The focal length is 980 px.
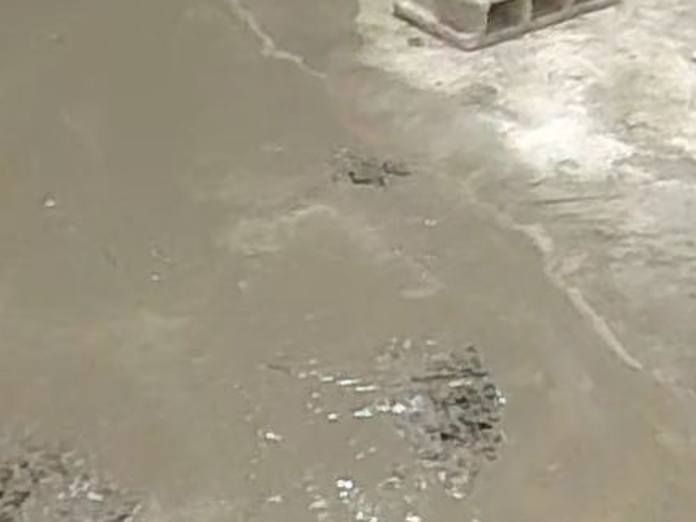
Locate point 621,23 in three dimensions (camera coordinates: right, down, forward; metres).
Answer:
(0.472, -0.413, 1.646)

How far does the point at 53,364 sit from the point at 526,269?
504 millimetres

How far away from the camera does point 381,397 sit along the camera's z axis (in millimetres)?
923

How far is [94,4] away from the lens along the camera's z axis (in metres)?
1.625

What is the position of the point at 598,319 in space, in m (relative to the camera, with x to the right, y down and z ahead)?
(0.271, 0.064, 1.038)

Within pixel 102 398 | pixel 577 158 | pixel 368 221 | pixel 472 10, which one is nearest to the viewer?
pixel 102 398

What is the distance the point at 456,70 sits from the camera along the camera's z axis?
1.444 metres

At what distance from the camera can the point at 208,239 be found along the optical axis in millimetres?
1134

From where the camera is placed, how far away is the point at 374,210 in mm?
1162

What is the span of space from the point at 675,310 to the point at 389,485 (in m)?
0.419

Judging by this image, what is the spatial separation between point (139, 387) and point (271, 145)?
20.10 inches

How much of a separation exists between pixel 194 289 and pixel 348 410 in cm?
23.2

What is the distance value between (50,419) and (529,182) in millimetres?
645

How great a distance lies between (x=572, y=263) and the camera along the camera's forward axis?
1.122m

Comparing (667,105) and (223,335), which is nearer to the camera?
(223,335)

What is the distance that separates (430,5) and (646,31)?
37.7 centimetres

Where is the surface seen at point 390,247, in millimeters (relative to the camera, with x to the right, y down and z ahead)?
(49, -15, 1103)

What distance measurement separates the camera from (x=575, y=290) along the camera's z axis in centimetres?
108.2

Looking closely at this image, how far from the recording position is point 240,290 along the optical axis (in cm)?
103.8

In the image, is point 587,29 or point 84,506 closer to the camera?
point 84,506

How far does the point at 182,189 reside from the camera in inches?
48.87

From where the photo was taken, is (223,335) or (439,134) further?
(439,134)

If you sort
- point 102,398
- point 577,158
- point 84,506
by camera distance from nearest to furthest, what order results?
point 84,506 < point 102,398 < point 577,158
